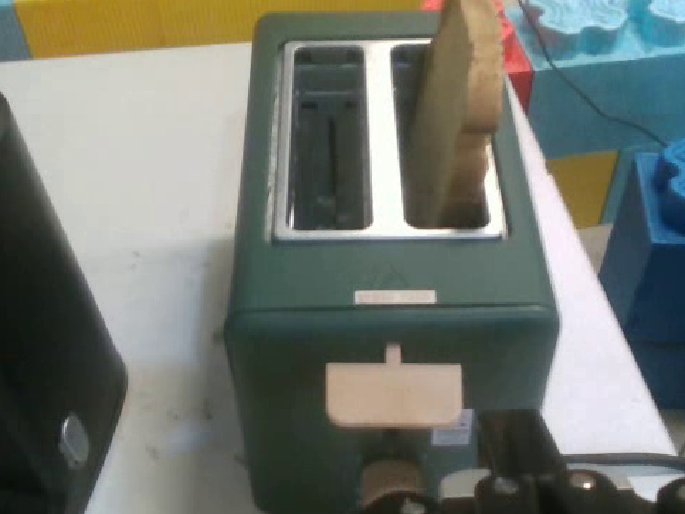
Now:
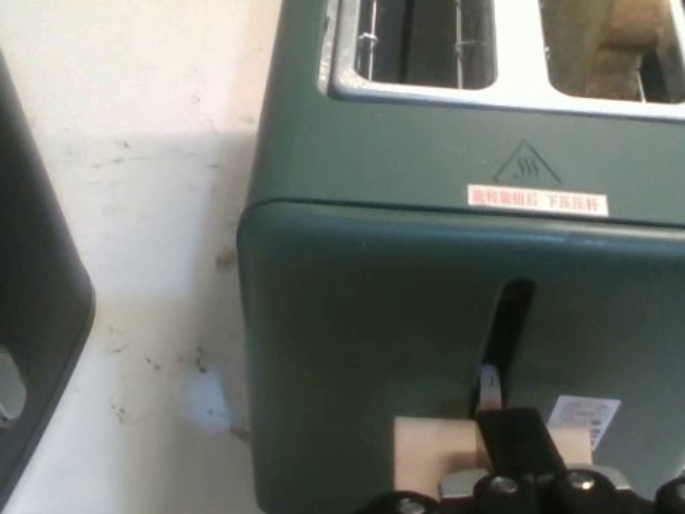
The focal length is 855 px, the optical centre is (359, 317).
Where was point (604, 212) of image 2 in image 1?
[433, 300]
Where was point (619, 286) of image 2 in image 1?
[448, 341]
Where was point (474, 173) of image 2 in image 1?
[358, 284]
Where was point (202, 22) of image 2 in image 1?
[186, 149]
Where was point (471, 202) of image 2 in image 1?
[356, 302]
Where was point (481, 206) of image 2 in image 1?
[362, 304]
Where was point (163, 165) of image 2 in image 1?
[167, 267]
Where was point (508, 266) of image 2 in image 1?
[382, 336]
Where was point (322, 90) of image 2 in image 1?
[268, 239]
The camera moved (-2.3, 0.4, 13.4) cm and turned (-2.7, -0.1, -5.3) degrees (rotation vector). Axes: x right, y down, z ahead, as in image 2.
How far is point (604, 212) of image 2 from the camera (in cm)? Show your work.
In image 1: (433, 300)
Lens distortion: small
With the camera's turn undone = (433, 300) rotated by (2.7, 0.1, 5.3) degrees = (438, 267)
Disparity in x = 438 - 604 = -166 px
Pixels from centre = 438 - 359 = 79 px
Depth = (focal length * move right - pixels from centre * move ahead) / disparity = (855 * (-2.3) - 79 * 13.4) / (-166) = (-1966.5 - 1058.6) / (-166) = -3025.1 / (-166) = 18.2 cm
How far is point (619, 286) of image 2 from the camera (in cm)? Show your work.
In image 1: (448, 341)
Lens distortion: small
With the camera's turn undone = (448, 341) rotated by (2.7, 0.1, 5.3) degrees = (449, 309)
Disparity in x = 449 - 619 = -170 px
Pixels from centre = 449 - 359 = 90 px
Depth = (focal length * move right - pixels from centre * move ahead) / disparity = (855 * (-2.3) - 90 * 13.4) / (-170) = (-1966.5 - 1206) / (-170) = -3172.5 / (-170) = 18.7 cm
